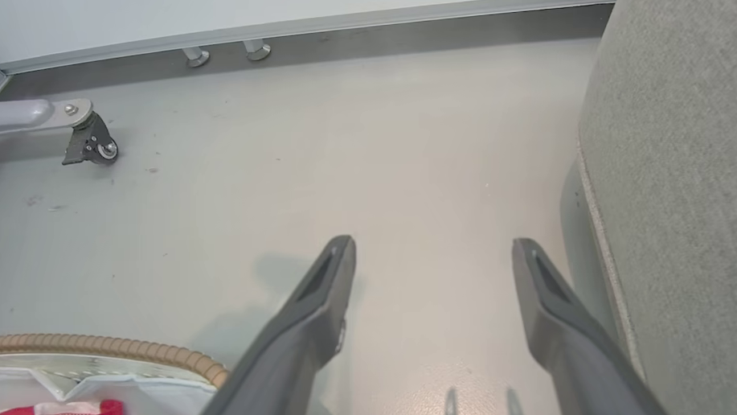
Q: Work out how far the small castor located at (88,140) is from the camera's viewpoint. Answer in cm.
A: Around 54.1 centimeters.
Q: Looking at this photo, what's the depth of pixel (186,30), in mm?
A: I'd say 567 millimeters.
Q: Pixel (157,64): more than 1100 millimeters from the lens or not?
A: No
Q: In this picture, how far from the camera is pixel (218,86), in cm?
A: Somewhere near 63.0 centimeters.
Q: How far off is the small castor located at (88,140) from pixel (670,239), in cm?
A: Close to 62.7 centimeters.
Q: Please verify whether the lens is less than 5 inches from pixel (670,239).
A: No
